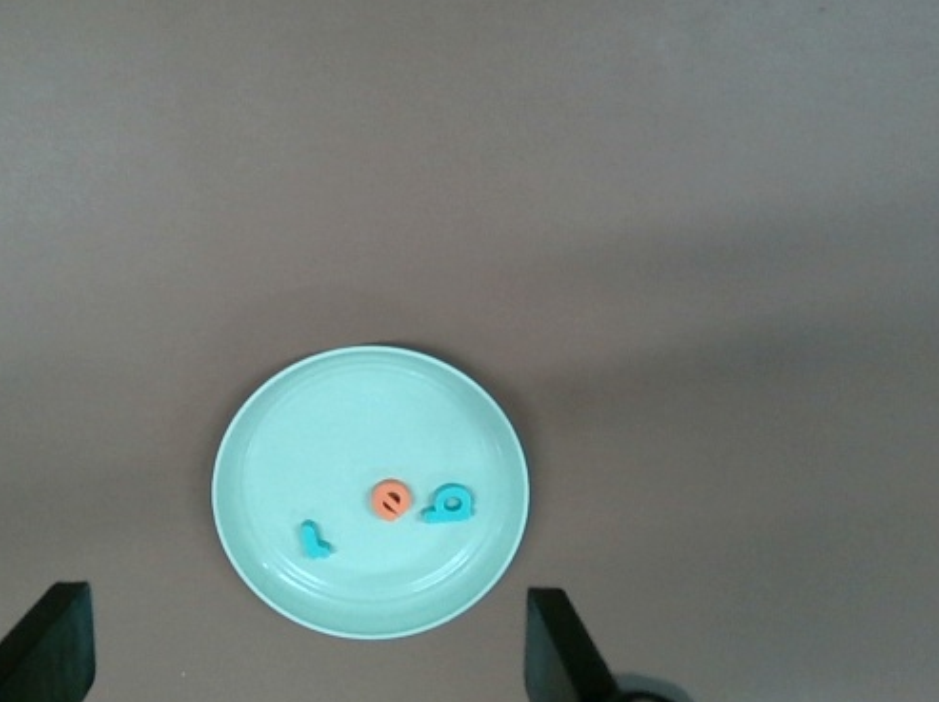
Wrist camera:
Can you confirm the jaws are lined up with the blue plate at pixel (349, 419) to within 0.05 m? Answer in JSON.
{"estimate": true}
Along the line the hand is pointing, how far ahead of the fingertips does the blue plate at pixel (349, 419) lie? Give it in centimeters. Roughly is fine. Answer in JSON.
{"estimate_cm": 30}
